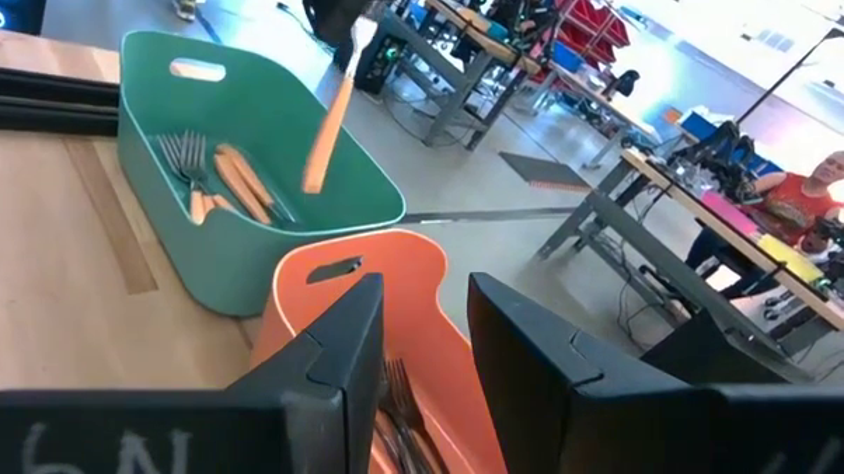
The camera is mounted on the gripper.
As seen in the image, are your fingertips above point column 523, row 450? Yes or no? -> yes
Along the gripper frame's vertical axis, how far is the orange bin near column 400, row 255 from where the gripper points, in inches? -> 4.3 down
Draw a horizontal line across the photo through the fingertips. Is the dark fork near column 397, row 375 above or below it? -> below
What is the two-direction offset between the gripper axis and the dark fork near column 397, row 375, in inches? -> 0.3 left, 8.6 down
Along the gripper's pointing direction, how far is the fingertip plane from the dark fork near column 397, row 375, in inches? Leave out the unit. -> 9.4
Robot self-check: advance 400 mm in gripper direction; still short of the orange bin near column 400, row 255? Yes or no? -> no
